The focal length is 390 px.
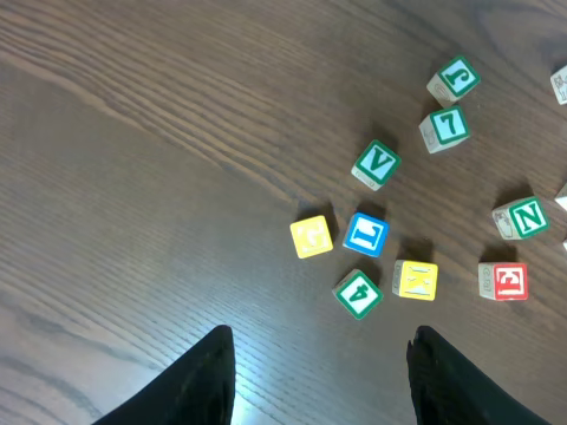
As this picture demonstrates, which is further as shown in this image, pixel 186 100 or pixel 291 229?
pixel 186 100

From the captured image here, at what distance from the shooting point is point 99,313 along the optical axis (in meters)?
0.357

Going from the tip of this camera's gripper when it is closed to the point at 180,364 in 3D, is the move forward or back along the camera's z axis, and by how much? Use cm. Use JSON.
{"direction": "back", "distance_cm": 2.0}

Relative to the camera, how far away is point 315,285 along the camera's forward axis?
0.346m

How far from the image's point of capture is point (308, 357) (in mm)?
341

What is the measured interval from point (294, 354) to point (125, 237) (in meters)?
0.185

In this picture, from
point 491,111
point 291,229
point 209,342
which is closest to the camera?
point 209,342

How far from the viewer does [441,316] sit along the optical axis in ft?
1.104

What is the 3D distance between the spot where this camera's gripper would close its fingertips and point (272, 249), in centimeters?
25.8

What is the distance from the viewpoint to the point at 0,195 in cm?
37.2

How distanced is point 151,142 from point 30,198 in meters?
0.121

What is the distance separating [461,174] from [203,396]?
33.6 cm

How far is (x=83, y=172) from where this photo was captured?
0.369 meters

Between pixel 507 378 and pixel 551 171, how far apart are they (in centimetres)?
19.7

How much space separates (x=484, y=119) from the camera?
13.79 inches

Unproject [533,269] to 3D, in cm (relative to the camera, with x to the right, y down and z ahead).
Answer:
(23.2, 5.3, 33.5)

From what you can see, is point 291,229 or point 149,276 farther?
point 149,276

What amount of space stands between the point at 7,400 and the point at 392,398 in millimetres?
337

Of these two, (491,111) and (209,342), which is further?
(491,111)

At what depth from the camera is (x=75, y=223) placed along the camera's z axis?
36.6cm

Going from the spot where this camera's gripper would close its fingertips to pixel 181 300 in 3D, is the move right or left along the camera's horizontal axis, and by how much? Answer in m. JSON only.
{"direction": "left", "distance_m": 0.099}

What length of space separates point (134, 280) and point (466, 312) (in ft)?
0.991

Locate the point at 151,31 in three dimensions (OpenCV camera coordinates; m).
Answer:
(-0.125, -0.174, 0.378)

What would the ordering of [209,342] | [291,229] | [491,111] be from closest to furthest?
[209,342] → [291,229] → [491,111]

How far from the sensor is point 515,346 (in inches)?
12.98

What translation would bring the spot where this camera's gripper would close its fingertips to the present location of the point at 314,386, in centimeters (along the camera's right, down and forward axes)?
(2.0, 12.1, 24.4)

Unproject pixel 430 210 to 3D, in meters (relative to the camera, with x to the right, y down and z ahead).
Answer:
(0.137, -0.002, 0.346)
